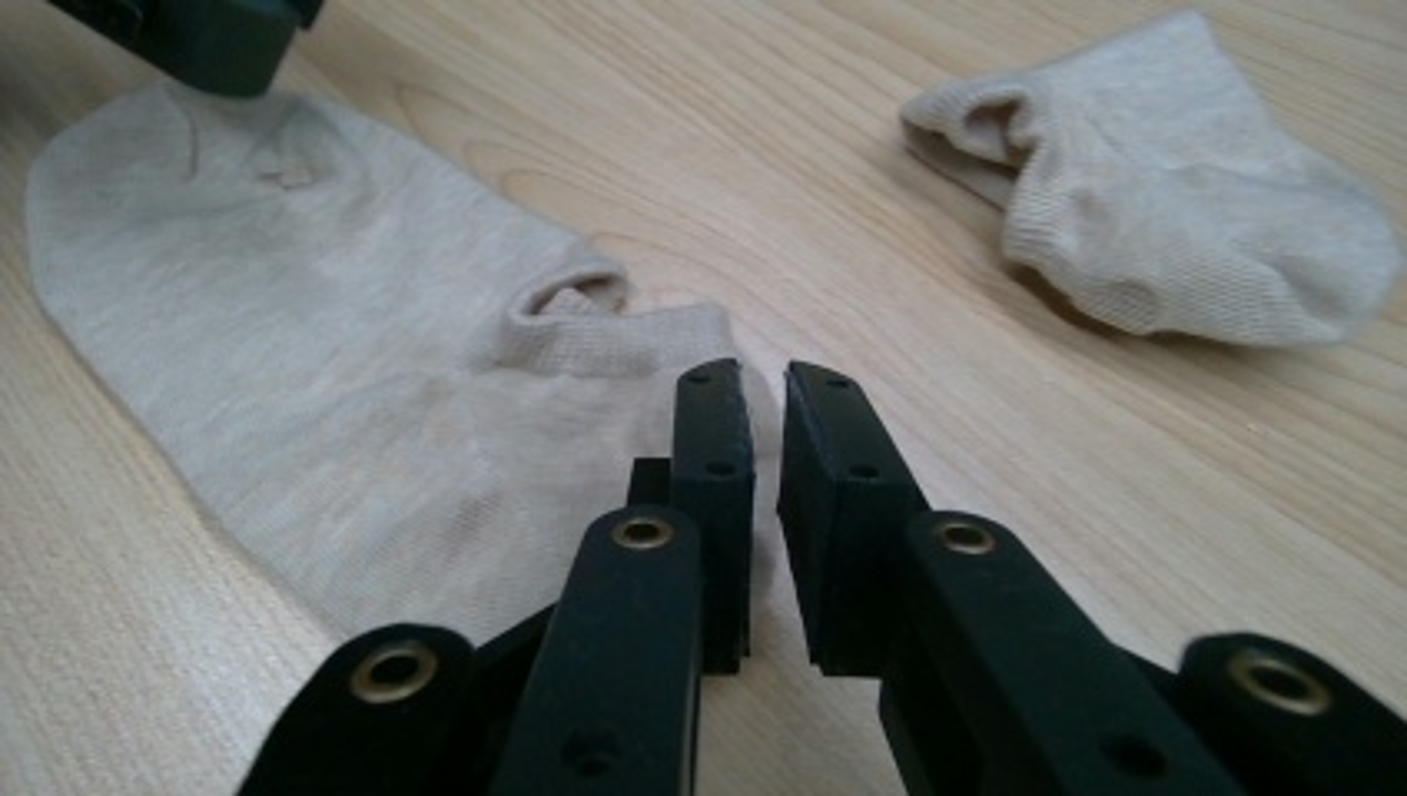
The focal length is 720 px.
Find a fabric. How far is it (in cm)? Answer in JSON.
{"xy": [1202, 233], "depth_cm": 13.7}
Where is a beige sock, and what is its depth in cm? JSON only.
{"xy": [379, 366], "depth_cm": 13.5}
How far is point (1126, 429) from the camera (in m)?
0.139
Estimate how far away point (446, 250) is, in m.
0.152
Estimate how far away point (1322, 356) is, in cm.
15.0
